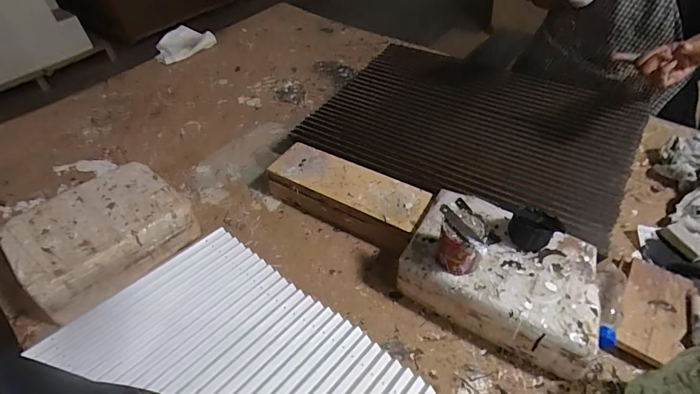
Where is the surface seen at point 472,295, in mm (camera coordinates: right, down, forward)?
(171, 137, 530)

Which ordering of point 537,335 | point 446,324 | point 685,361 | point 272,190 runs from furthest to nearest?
point 272,190 > point 446,324 > point 537,335 > point 685,361

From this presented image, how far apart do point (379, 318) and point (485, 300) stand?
171mm

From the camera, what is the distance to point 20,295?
0.624 meters

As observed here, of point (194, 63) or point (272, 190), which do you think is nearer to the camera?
point (272, 190)

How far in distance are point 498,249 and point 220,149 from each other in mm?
605

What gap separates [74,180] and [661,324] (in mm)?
1042

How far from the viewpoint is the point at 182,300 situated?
1.721 feet

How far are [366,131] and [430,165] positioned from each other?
0.515 feet

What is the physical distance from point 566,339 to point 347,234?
0.380 m

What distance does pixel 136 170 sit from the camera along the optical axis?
66.7cm

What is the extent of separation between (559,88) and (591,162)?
0.175m

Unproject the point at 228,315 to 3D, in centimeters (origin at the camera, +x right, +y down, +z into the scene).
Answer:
(-16.4, 16.0, 51.1)

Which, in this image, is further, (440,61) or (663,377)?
(440,61)

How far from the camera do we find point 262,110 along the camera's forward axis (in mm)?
888

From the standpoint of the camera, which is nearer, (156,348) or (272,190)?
(156,348)

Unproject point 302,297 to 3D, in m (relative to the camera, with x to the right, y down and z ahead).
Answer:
(-0.066, 0.139, 0.524)

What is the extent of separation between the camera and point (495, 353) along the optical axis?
0.565 metres

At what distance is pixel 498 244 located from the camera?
0.575 metres

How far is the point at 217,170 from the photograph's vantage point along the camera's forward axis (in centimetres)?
81.0

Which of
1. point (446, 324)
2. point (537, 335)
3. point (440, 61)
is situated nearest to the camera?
point (537, 335)

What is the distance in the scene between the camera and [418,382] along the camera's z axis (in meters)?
0.442

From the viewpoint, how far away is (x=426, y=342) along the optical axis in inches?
22.82
